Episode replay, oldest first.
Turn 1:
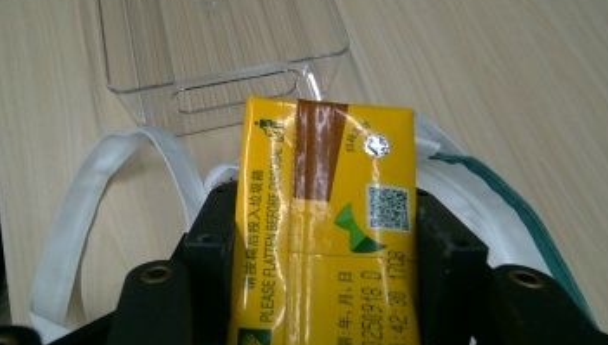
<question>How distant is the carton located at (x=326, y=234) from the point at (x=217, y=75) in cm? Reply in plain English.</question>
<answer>About 17.9 centimetres.</answer>
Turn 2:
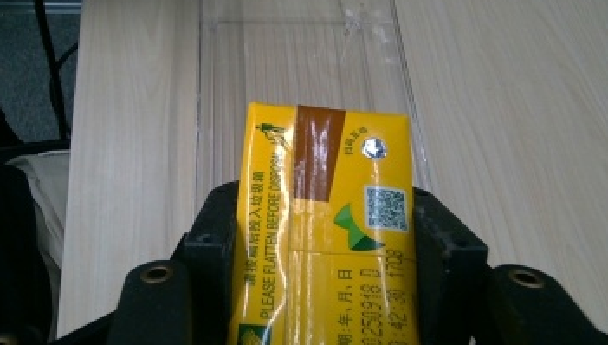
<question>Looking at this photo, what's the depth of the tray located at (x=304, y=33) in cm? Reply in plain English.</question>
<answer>Roughly 38.3 centimetres.</answer>
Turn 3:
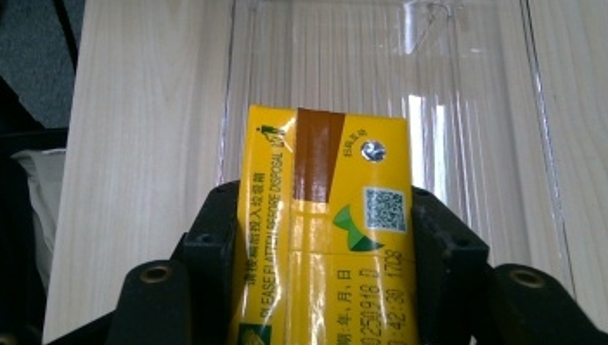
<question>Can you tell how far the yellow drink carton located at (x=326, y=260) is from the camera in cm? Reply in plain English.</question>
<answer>About 6.9 centimetres.</answer>
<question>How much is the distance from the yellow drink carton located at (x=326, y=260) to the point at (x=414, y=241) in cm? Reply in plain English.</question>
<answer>Best guess: 1.8 centimetres.</answer>
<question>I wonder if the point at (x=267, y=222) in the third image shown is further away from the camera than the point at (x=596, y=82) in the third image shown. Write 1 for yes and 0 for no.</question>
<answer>0</answer>
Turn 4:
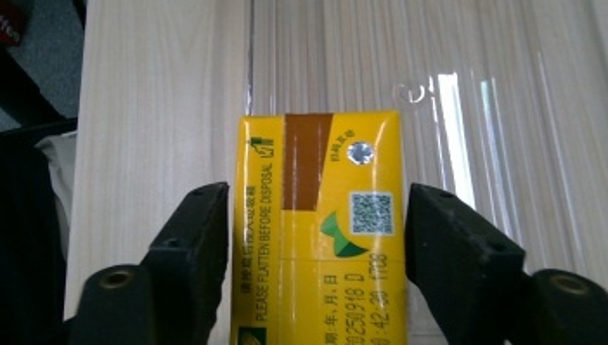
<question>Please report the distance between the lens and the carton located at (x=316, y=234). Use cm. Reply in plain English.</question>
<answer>It's about 8.6 centimetres away.</answer>
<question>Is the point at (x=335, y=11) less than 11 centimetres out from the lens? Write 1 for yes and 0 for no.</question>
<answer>0</answer>
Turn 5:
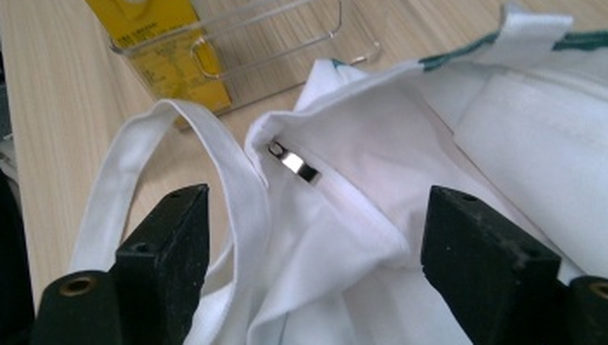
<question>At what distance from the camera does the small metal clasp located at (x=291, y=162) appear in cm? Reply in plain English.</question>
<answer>20.0 centimetres from the camera.</answer>
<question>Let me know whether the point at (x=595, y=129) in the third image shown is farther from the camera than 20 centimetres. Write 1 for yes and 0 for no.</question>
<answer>1</answer>
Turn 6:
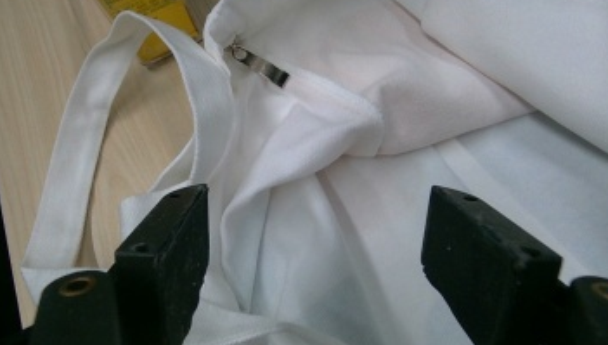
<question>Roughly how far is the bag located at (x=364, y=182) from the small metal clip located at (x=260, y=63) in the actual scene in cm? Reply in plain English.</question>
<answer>Roughly 8.1 centimetres.</answer>
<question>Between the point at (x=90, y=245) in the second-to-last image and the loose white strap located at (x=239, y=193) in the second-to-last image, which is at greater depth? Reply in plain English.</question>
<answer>That would be the point at (x=90, y=245) in the second-to-last image.</answer>
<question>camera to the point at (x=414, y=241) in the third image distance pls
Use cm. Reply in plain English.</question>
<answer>The point at (x=414, y=241) in the third image sits about 7.5 centimetres away.</answer>
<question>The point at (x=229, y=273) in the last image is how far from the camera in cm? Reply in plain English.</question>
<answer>About 15.7 centimetres from the camera.</answer>
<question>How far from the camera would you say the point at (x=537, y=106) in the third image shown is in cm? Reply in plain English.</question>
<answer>About 27.5 centimetres from the camera.</answer>
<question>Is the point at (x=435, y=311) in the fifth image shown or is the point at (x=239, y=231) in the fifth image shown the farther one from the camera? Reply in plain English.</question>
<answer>The point at (x=435, y=311) in the fifth image shown is farther.</answer>
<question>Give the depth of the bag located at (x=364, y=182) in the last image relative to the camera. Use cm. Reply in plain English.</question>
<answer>Approximately 18.6 centimetres.</answer>
